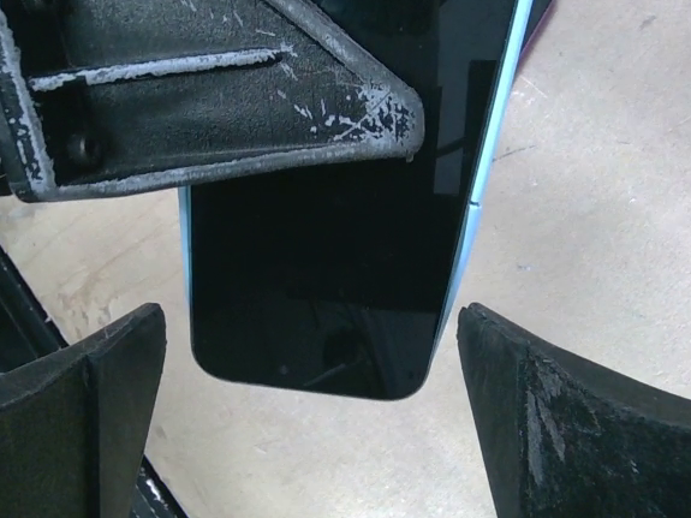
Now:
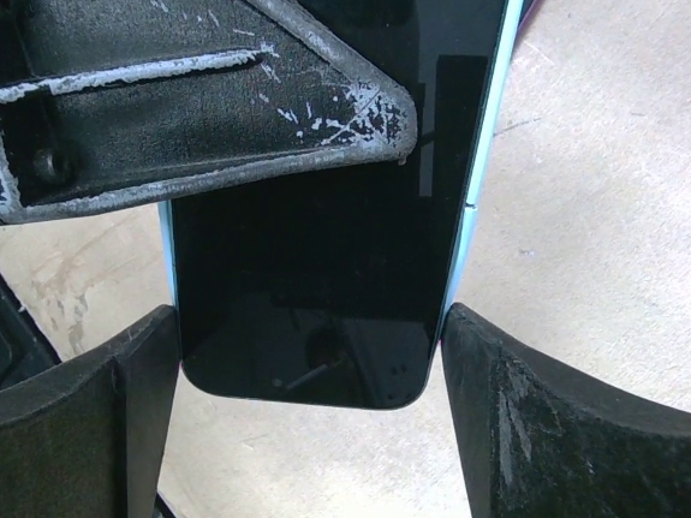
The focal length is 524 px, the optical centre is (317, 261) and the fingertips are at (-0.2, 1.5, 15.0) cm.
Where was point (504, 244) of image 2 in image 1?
[502, 260]
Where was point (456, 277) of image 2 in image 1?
[458, 275]
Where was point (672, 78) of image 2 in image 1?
[654, 110]
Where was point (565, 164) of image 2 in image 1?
[558, 186]
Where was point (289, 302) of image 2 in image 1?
[302, 293]
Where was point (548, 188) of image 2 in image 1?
[543, 208]
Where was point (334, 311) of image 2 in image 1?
[351, 305]
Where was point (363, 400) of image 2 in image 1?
[377, 390]
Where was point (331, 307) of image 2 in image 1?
[342, 299]
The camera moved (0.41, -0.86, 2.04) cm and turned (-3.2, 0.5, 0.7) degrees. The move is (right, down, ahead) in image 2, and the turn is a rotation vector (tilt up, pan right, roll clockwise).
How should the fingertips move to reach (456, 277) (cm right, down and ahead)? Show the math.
In image 1: (458, 275)
Lens distortion: small
With the camera's turn undone = (458, 275) rotated by (3.2, -0.5, -0.7) degrees = (453, 244)
Parallax in y = 244 - 277 = -33 px
Pixels from centre = 244 - 261 = -17 px
Depth = (focal length * move down - pixels from centre * move ahead) / parallax = (524 * (-0.86) - (-17) * 2.04) / (-33) = (-450.64 - (-34.68)) / (-33) = -415.96 / (-33) = 12.6 cm
Right of the camera = (x - centre x) * depth / focal length = (456 - 317) * 12.6 / 524 = 3.3 cm
Down from the camera = (y - centre y) * depth / focal length = (277 - 261) * 12.6 / 524 = 0.4 cm
Offset = (right, down, depth) - fingertips = (3.3, 0.4, 12.6) - (-0.2, 1.5, 15.0) = (3.5, -1.1, -2.4) cm
Would closing now pinch that exact spot? no
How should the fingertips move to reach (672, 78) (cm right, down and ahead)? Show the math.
In image 1: (654, 110)
Lens distortion: small
With the camera's turn undone = (654, 110) rotated by (3.2, -0.5, -0.7) degrees = (652, 75)
Parallax in x = 652 - 672 = -20 px
Pixels from centre = 652 - 317 = 335 px
Depth = (focal length * move right - pixels from centre * move ahead) / parallax = (524 * 0.41 - 335 * 2.04) / (-20) = (214.84 - 683.4) / (-20) = -468.56 / (-20) = 23.4 cm
Right of the camera ~ 16.1 cm
Down from the camera ~ -8.3 cm
Offset = (right, down, depth) - fingertips = (16.1, -8.3, 23.4) - (-0.2, 1.5, 15.0) = (16.3, -9.8, 8.4) cm
Would closing now pinch that exact spot? no
